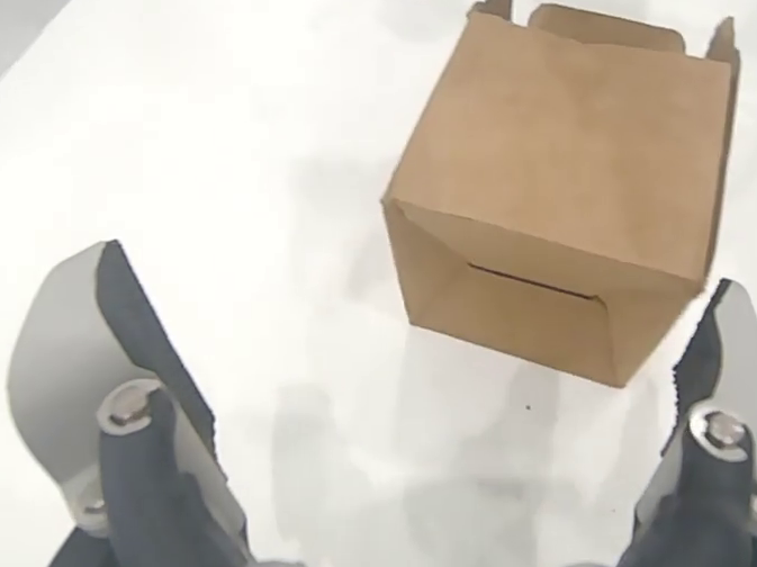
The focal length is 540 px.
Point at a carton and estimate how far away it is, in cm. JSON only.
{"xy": [562, 192], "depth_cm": 13.4}
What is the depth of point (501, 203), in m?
0.133
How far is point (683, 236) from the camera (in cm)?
12.6
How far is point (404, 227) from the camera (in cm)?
14.6
